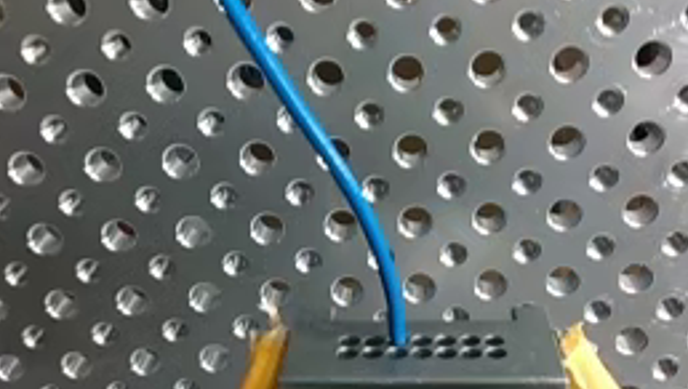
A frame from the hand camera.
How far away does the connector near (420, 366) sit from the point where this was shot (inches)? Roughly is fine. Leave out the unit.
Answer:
5
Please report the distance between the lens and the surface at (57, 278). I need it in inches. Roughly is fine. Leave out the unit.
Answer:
9
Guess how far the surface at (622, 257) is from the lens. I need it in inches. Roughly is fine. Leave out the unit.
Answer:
8
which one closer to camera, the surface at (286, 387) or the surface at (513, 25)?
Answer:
surface at (286, 387)
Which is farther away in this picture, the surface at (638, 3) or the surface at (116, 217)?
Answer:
surface at (116, 217)
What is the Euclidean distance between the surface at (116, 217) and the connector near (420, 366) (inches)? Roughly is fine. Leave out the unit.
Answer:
5
